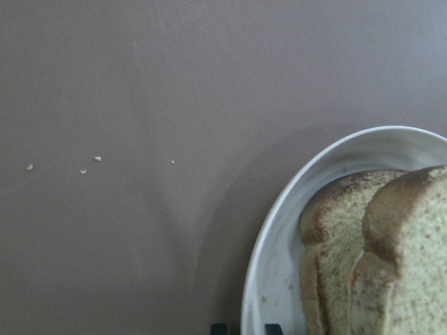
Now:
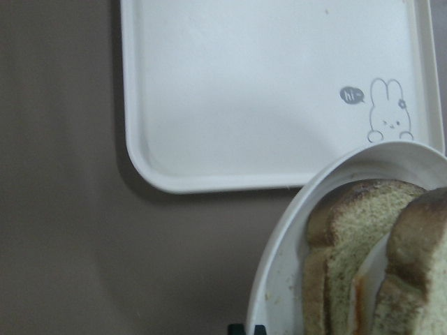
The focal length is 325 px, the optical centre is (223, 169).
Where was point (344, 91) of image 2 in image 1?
out of view
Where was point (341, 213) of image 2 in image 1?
moved
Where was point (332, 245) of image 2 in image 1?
moved
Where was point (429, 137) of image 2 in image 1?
out of view
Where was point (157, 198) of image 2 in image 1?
out of view
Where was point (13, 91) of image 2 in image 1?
out of view
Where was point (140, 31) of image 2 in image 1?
out of view
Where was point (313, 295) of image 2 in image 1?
moved
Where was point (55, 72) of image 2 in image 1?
out of view
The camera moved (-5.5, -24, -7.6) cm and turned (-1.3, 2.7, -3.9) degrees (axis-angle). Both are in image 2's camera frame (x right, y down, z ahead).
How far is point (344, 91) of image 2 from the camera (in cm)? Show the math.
In image 1: out of view, so can't triangulate
Depth ≈ 29.8 cm
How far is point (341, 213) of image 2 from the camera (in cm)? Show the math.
In image 1: it moved, so can't triangulate
Depth ≈ 17.0 cm
